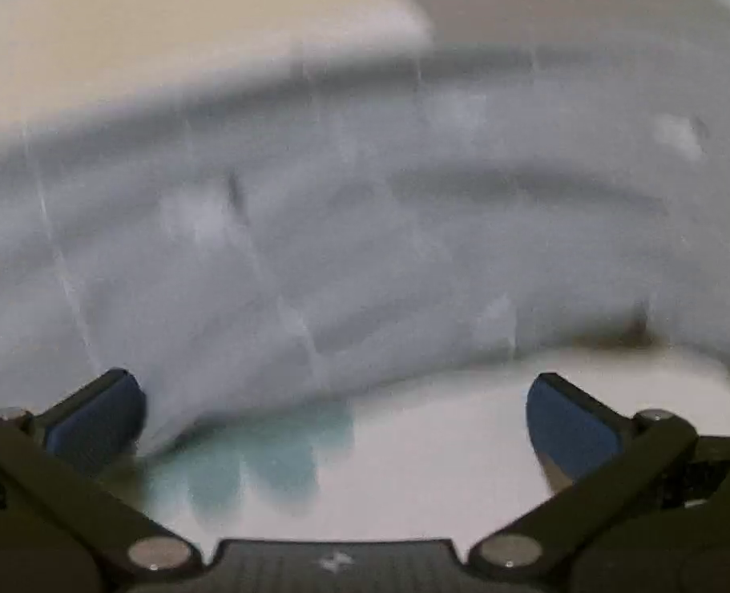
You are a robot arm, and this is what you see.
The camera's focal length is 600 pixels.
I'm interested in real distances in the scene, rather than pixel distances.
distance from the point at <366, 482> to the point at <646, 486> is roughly 3.0 inches
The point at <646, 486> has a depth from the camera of 3.0 inches.
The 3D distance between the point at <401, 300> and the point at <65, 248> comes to 4.2 inches.
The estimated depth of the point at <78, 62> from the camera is 9.4 inches.
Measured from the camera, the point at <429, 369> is 6.2 inches away.
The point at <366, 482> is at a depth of 5.5 inches.
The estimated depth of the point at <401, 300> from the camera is 6.7 inches.
